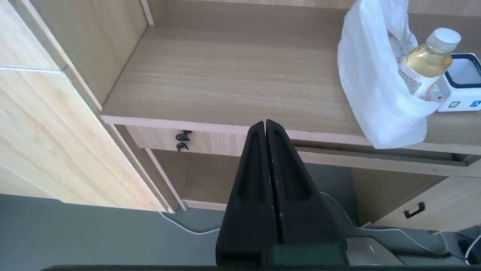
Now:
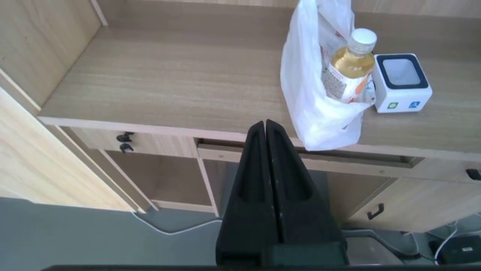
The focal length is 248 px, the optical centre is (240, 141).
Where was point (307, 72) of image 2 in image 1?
[384, 71]
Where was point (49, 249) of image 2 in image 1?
[78, 249]
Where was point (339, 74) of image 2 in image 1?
[414, 73]
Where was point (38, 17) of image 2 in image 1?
[103, 17]
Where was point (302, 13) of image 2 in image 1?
[365, 13]
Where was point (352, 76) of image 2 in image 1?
[429, 75]
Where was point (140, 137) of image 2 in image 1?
[197, 136]
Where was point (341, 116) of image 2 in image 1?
[419, 114]
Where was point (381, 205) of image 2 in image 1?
[422, 203]
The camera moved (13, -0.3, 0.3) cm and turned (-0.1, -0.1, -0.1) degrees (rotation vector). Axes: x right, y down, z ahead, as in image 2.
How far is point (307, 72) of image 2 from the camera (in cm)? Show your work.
Match in image 1: (384, 71)
Lens distortion: small
Corrected for the turn = (384, 71) rotated by (0.1, 0.1, 0.1) degrees = (385, 71)
Disparity in x = 385 - 307 = 78 px
Pixels from centre = 385 - 240 = 145 px
Depth = (focal length · move right - pixels from centre · move ahead) / disparity = (248 · 13 - 145 · 0.3) / 78 = (3224 - 43.5) / 78 = 3180.5 / 78 = 40.8 cm
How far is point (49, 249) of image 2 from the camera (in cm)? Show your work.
Match in image 1: (78, 249)
Lens distortion: small
Corrected for the turn = (78, 249) rotated by (0.1, 0.1, 0.1) degrees = (79, 248)
Disparity in x = 79 - 49 = 30 px
Pixels from centre = 79 - 240 = -161 px
Depth = (focal length · move right - pixels from centre · move ahead) / disparity = (248 · 13 - (-161) · 0.3) / 30 = (3224 - (-48.3)) / 30 = 3272.3 / 30 = 109.1 cm
